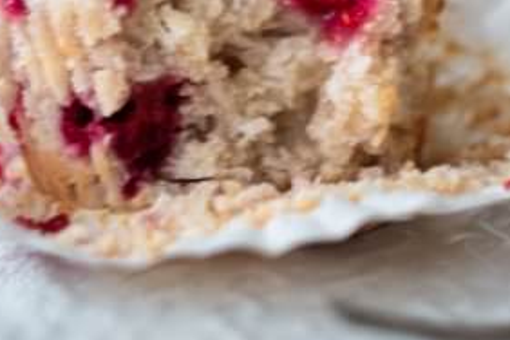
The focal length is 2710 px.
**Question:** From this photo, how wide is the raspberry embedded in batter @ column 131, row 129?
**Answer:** 1.6 centimeters.

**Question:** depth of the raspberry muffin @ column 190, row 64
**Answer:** 36.4 centimeters.

